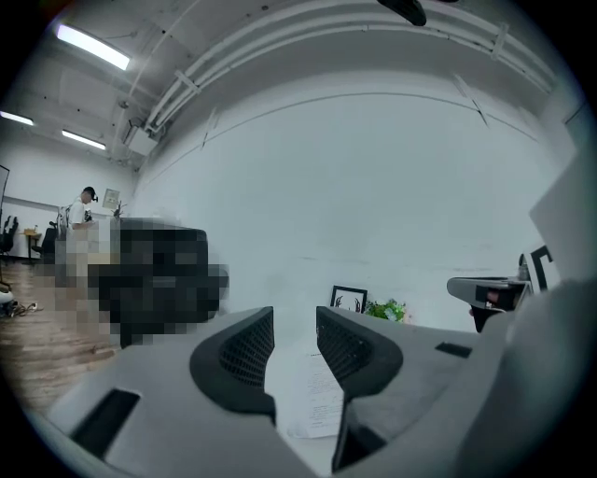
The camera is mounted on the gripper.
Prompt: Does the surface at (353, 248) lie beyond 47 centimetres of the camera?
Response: yes

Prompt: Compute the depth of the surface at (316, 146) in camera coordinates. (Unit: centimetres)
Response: 73.7

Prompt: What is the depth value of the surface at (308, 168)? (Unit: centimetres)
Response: 74.2

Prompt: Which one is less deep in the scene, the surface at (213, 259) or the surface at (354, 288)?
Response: surface at (354, 288)

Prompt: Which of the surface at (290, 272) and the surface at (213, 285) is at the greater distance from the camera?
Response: surface at (290, 272)

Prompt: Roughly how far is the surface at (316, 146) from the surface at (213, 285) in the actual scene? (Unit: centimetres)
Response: 89.8

